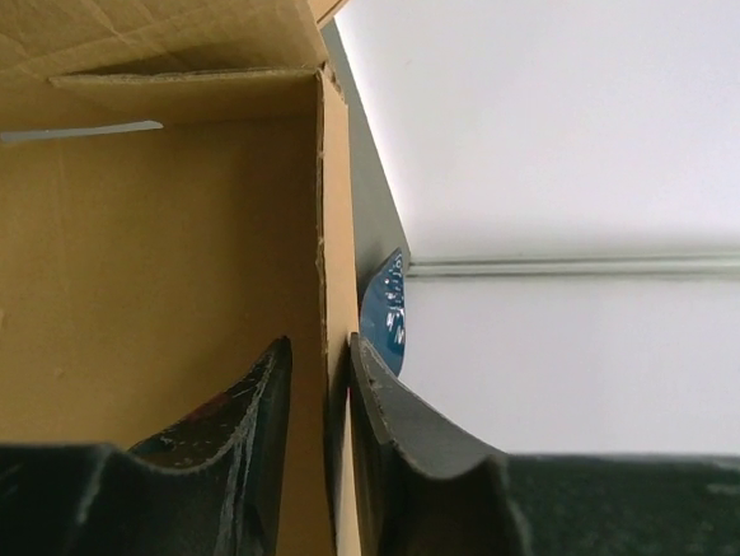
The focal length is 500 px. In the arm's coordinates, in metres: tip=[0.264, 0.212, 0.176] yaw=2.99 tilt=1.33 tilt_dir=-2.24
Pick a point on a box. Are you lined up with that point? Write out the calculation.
Box: at (113, 274)
Spot straight below the gripper: (229, 341)
Gap right in the picture ≈ -0.015 m
Gap up in the picture ≈ 0.023 m
Picture right, in the arm's axes = (cos(yaw), sin(yaw)) = (cos(2.99), sin(2.99)) = (-0.989, 0.151)
Picture up, in the arm's axes = (-sin(yaw), cos(yaw)) = (-0.151, -0.989)
Move = gap right · picture right + gap up · picture up = -0.015 · (-0.989, 0.151) + 0.023 · (-0.151, -0.989) = (0.011, -0.025) m
New position = tip + move = (0.264, 0.212) + (0.011, -0.025) = (0.275, 0.187) m
Distance to move = √(0.011² + (-0.025)²) = 0.027 m
Lined up (within 0.02 m)? 0.027 ≥ 0.02, so no
